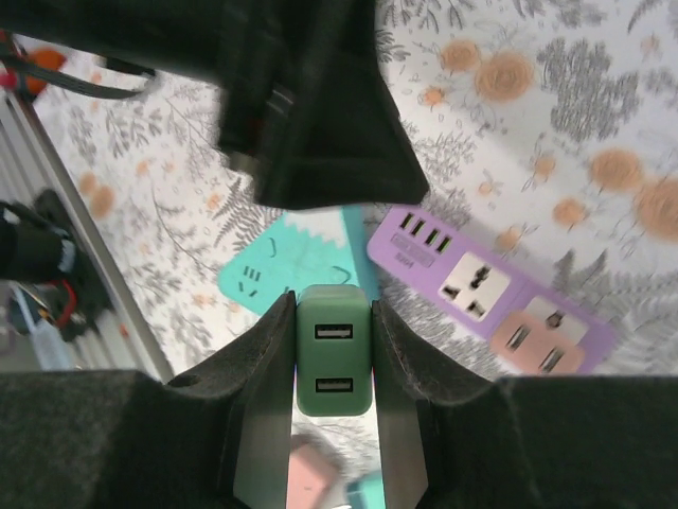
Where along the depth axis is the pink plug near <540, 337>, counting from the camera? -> about 0.245 meters
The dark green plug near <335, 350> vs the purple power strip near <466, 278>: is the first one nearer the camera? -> yep
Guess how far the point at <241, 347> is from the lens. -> about 0.096 meters
